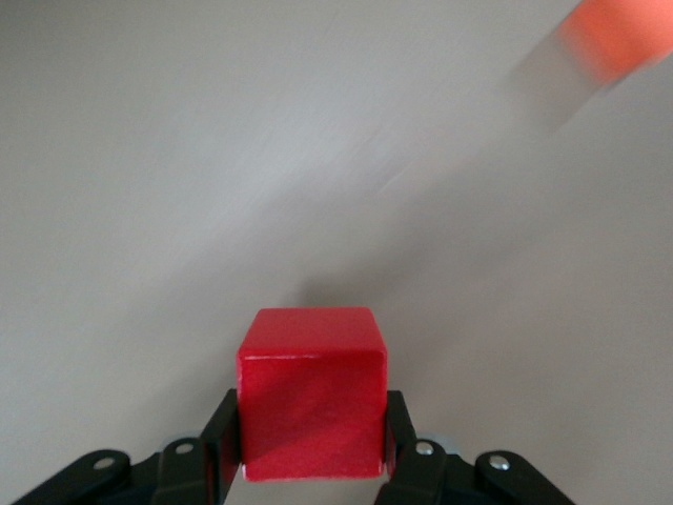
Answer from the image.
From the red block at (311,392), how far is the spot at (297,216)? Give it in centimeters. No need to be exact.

14 cm

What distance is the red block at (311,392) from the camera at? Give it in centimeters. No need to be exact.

14 cm

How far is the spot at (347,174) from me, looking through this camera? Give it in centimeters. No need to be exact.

26 cm

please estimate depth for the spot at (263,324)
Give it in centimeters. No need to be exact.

16 cm

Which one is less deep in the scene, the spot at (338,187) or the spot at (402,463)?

the spot at (402,463)

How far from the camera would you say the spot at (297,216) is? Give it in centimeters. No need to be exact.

26 cm

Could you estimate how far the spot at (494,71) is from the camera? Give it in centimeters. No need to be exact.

26 cm

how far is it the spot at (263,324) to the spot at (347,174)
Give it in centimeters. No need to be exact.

13 cm

